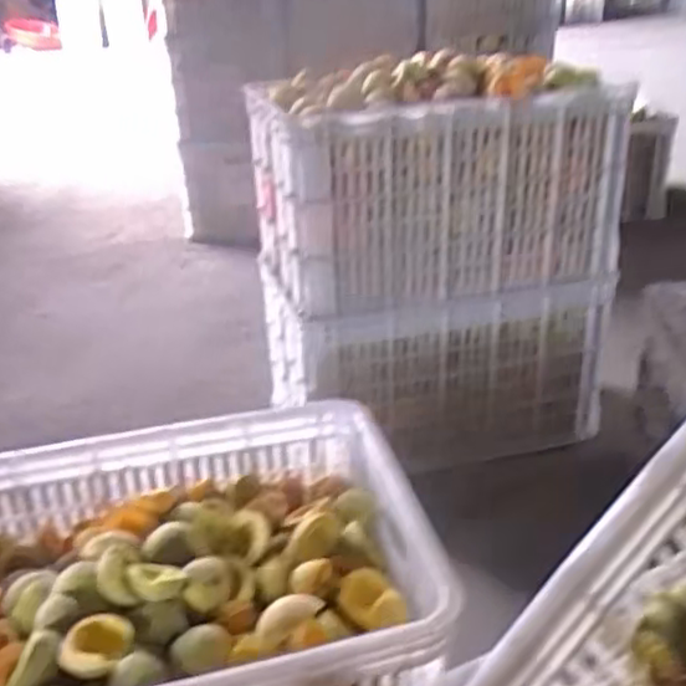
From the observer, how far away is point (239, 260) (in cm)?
247.5

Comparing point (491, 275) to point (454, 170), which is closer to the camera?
point (454, 170)

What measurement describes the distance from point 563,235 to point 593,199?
0.068 m

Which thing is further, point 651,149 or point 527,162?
point 651,149

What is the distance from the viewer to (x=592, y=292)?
1.302 metres

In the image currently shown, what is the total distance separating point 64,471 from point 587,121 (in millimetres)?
849

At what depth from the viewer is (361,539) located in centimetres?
79.8

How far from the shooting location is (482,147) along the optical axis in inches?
45.03

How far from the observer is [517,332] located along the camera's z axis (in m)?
1.284

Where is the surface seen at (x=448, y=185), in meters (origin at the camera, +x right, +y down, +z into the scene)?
(0.149, -0.224, 1.152)

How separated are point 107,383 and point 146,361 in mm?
114

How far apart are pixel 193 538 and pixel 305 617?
0.162 meters

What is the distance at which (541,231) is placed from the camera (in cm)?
123.8

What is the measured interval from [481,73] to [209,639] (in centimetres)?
88.8

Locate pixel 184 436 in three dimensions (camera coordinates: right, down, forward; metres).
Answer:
(-0.179, 0.106, 0.900)

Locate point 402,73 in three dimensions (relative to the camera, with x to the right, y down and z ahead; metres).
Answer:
(0.087, -0.396, 1.188)

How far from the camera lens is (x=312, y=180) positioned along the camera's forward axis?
1157mm

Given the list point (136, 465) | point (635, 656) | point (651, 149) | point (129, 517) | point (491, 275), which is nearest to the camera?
point (635, 656)

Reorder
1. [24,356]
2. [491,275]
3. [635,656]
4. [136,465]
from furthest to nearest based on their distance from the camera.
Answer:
[24,356] > [491,275] > [136,465] > [635,656]

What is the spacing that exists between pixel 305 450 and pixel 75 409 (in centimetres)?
116.0

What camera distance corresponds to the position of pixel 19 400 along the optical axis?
1.974 metres

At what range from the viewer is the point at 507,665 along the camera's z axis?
441 mm
